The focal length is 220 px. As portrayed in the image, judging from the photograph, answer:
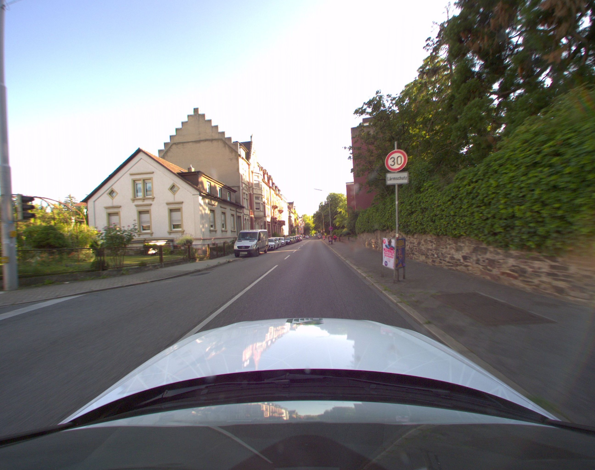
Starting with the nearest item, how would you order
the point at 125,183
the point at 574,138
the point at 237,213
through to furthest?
1. the point at 574,138
2. the point at 125,183
3. the point at 237,213

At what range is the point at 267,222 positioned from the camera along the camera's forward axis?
48571 millimetres

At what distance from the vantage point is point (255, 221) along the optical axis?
38603 millimetres

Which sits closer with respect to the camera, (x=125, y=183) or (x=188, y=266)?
(x=188, y=266)

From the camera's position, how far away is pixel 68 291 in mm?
7416

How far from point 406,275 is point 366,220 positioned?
11.0 m

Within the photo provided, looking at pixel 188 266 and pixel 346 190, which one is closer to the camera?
pixel 188 266

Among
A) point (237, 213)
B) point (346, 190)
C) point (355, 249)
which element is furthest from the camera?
point (346, 190)

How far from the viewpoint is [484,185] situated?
17.2 ft

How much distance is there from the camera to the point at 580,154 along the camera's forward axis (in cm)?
335

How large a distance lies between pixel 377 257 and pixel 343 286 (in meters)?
6.39

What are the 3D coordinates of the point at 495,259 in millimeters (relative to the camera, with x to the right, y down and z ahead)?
(4813, 636, 5523)

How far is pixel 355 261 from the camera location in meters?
11.8

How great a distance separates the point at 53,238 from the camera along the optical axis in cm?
1012

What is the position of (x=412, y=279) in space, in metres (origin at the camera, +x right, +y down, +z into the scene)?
(3.27, 1.33, 6.58)

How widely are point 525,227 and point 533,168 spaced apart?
3.67 feet

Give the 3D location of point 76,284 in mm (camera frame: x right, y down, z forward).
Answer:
(-8258, 1854, 8151)

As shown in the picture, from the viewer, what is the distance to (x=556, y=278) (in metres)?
4.13

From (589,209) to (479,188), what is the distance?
230 centimetres

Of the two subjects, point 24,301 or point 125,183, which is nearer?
point 24,301

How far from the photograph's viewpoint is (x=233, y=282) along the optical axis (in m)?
7.81

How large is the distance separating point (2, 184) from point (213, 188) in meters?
17.3

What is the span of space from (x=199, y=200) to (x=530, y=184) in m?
21.2
